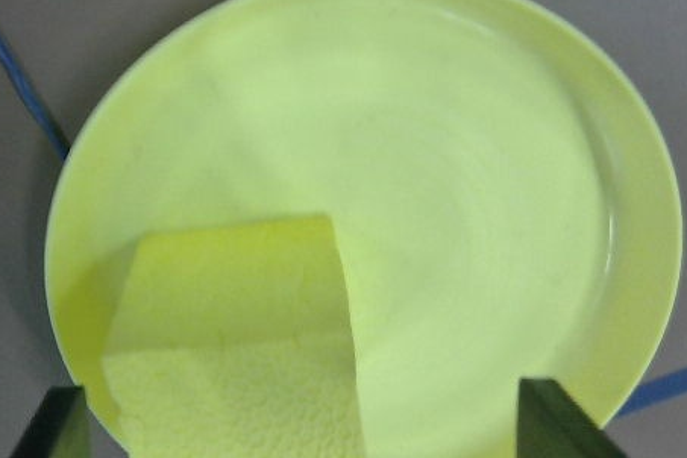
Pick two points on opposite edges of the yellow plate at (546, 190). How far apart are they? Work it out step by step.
Physical size ~ 19.2 cm
Edges: (69, 161), (674, 293)
Apparent size = sqrt((674 - 69)**2 + (293 - 161)**2) = 619 px
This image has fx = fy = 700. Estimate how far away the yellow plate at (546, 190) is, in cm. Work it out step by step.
Depth = focal length * physical size / apparent size = 700 * 19.2 / 619 = 21.7 cm
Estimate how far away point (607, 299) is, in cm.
23.1
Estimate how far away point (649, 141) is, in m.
0.208
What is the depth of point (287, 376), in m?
0.172
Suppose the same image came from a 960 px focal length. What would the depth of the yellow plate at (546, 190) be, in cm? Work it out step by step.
Depth = focal length * physical size / apparent size = 960 * 19.2 / 619 = 29.8 cm
